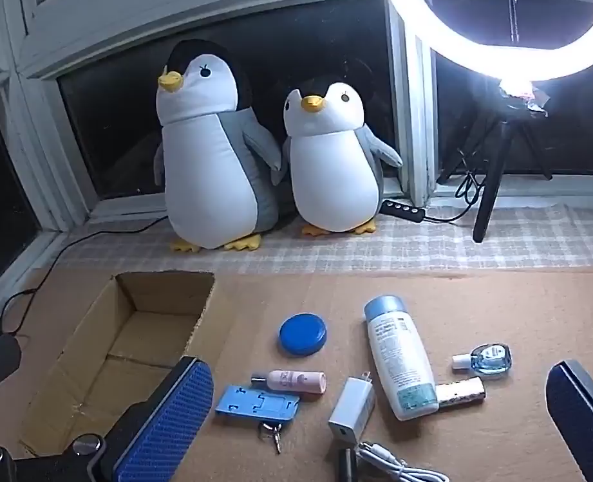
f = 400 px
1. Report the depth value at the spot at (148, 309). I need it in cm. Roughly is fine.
50 centimetres
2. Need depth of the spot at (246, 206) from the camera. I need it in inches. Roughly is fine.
22 inches
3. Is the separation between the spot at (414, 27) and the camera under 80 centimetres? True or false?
true
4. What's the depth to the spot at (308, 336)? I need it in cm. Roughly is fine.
40 centimetres
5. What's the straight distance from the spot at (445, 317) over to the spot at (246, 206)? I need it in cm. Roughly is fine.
31 centimetres
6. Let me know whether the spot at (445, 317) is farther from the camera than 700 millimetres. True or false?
false
